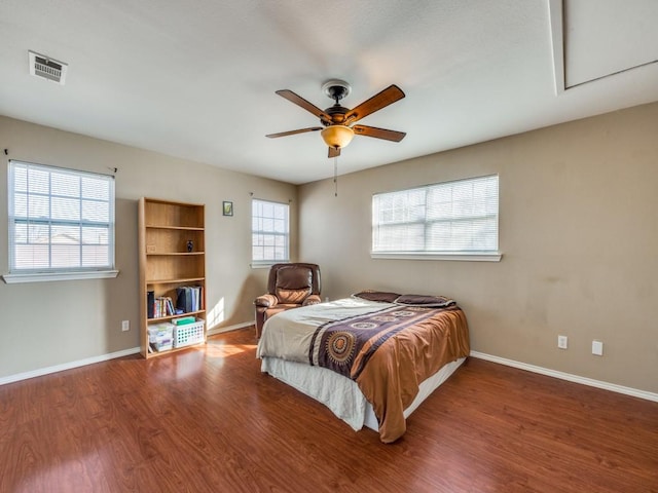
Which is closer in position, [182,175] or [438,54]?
[438,54]

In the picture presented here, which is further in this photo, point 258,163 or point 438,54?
point 258,163

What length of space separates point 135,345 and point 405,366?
10.9ft

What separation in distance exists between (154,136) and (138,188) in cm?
79

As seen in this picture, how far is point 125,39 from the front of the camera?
175 centimetres

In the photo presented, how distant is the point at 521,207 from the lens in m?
3.15

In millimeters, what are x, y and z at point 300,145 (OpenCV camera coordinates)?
(-339, -1216, 3475)

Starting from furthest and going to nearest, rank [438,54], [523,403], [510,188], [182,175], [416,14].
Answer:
[182,175] → [510,188] → [523,403] → [438,54] → [416,14]

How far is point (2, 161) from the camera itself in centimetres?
280

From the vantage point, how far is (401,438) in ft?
6.52

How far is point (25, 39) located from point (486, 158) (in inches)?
159

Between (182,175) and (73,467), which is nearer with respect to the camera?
(73,467)

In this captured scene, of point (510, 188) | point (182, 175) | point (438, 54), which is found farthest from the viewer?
point (182, 175)

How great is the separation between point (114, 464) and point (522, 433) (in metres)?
2.66

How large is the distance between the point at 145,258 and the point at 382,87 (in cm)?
317

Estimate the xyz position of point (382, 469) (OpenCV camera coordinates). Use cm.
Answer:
(32, 131, 170)

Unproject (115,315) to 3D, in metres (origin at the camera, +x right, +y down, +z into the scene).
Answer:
(-2.54, 0.83, 3.45)

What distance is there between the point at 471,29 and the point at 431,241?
8.38 feet

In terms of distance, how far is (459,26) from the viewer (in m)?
1.65

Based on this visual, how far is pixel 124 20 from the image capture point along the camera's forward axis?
160 cm

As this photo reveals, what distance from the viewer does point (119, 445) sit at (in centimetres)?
191

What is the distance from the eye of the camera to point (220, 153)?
151 inches

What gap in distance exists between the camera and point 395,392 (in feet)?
6.51
